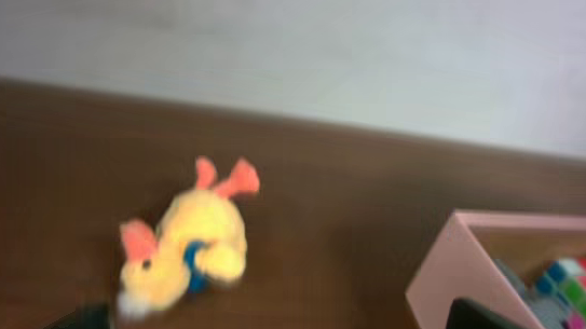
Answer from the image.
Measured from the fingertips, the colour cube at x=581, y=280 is 33 cm away.
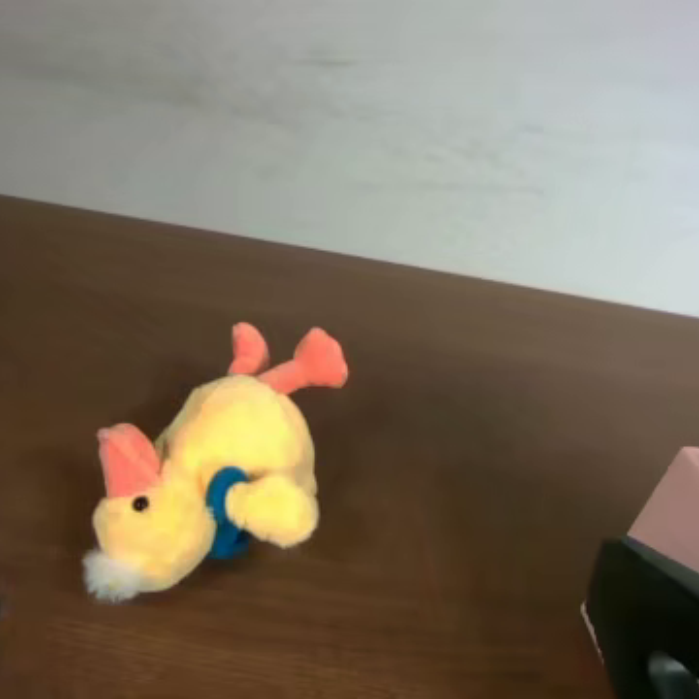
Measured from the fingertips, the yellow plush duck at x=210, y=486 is 18 cm away.
